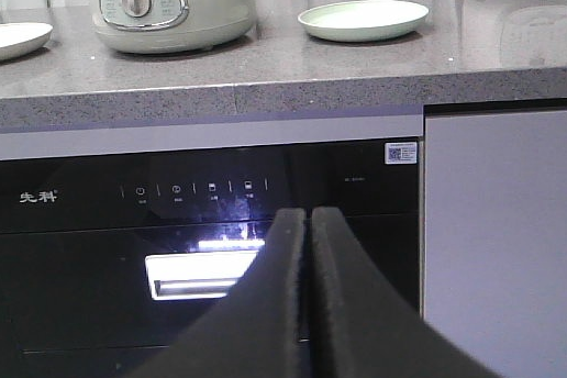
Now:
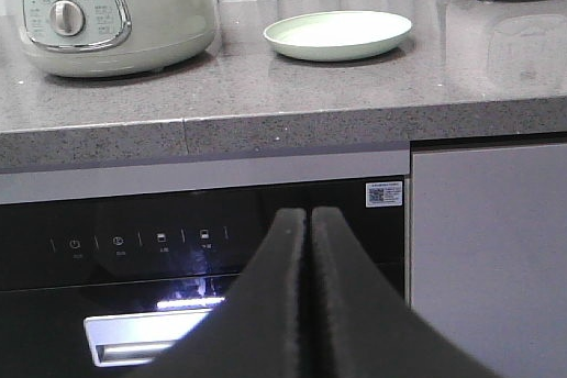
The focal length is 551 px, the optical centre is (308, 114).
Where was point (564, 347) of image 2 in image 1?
[560, 295]
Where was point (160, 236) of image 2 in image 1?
[211, 186]
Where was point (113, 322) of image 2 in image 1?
[170, 260]
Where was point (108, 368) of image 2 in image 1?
[164, 301]
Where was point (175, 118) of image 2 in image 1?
[227, 83]
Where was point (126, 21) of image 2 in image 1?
[185, 5]
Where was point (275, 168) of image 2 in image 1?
[308, 128]
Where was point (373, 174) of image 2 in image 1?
[391, 135]
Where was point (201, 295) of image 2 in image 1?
[244, 238]
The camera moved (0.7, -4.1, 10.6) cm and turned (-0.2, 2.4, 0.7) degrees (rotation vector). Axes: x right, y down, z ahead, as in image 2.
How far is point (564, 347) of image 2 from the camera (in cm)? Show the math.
Same point in image 1: (560, 295)
Lens distortion: small
Corrected for the turn = (560, 295) rotated by (0.2, -2.4, -0.7) degrees = (534, 287)
Parallax in y = 287 - 347 = -60 px
Pixels from centre = 287 - 114 = 173 px
Depth = (focal length * move down - pixels from centre * move ahead) / parallax = (551 * (-4.1) - 173 * 10.6) / (-60) = (-2259.1 - 1833.8) / (-60) = -4092.9 / (-60) = 68.2 cm
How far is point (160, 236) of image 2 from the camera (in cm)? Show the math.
Same point in image 1: (211, 186)
Lens distortion: small
Corrected for the turn = (211, 186) rotated by (0.2, -2.4, -0.7) degrees = (188, 186)
Parallax in y = 186 - 236 = -50 px
Pixels from centre = 186 - 114 = 72 px
Depth = (focal length * move down - pixels from centre * move ahead) / parallax = (551 * (-4.1) - 72 * 10.6) / (-50) = (-2259.1 - 763.2) / (-50) = -3022.3 / (-50) = 60.4 cm
